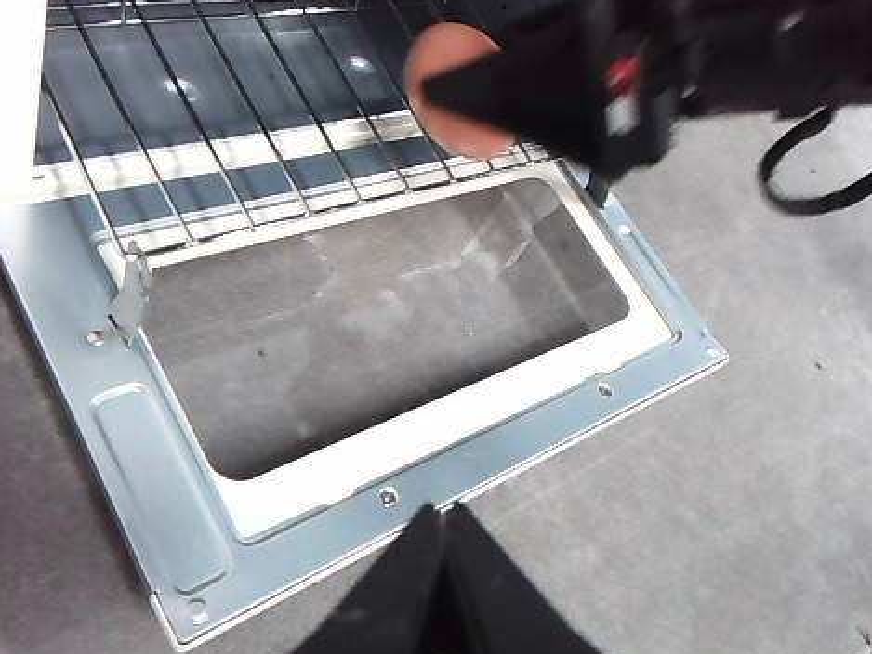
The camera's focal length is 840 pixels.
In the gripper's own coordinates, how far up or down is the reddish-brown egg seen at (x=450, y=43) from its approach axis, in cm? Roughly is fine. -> 6 cm up
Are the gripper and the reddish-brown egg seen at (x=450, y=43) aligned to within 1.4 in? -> no
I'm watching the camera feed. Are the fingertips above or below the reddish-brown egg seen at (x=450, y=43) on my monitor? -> below
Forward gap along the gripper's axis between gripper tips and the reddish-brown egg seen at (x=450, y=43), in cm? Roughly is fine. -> 24 cm
